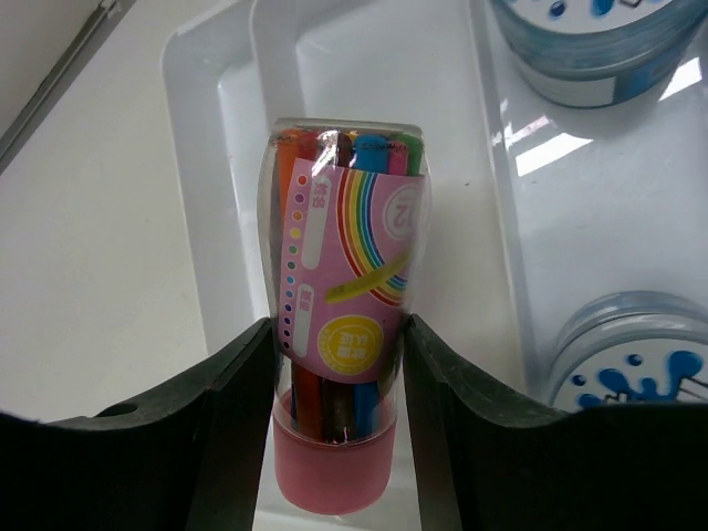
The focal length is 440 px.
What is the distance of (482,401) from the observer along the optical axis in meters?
0.076

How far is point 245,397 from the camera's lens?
0.100 meters

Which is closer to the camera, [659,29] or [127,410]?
[127,410]

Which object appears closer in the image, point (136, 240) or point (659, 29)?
point (659, 29)

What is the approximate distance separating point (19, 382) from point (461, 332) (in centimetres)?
48.3

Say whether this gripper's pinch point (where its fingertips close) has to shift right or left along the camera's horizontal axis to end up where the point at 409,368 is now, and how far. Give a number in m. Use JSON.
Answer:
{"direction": "right", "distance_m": 0.020}

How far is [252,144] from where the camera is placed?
0.266m

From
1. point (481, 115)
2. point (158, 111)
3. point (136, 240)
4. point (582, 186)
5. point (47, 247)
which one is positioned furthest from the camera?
point (47, 247)

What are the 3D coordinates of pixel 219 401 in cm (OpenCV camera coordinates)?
(-2.6, 2.5, 8.3)

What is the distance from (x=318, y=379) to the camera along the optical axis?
0.422ft

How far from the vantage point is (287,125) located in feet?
0.385

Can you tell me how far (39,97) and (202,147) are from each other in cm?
26.3

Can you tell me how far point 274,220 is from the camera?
121mm

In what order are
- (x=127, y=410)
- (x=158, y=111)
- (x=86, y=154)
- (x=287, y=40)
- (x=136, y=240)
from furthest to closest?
(x=86, y=154), (x=136, y=240), (x=158, y=111), (x=287, y=40), (x=127, y=410)

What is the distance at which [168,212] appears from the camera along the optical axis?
0.320 meters

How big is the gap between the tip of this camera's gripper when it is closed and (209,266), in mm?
130

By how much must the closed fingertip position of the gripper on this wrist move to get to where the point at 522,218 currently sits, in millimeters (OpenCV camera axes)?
(80, -42, 46)

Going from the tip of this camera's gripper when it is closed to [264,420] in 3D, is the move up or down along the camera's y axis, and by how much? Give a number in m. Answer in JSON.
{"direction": "down", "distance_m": 0.023}

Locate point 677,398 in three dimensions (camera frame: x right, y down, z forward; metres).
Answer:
(0.087, 0.035, 0.117)

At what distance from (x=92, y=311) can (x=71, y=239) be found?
2.71 inches

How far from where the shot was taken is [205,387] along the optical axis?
0.282 ft

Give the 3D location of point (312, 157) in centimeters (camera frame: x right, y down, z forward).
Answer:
(-1.1, -2.8, 11.0)

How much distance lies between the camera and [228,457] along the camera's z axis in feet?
0.287

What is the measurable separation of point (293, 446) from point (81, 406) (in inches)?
13.99

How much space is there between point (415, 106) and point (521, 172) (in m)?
0.063

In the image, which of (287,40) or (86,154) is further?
(86,154)

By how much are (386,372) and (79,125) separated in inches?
14.87
